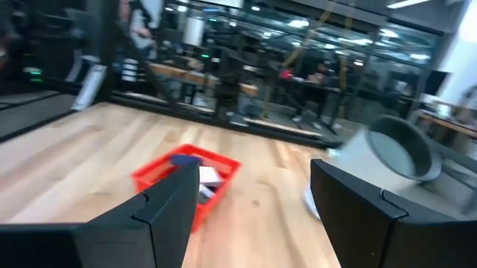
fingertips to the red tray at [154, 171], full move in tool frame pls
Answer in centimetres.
left by 12.9 cm; down by 12.1 cm; forward by 21.0 cm

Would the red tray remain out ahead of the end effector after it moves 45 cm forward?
no

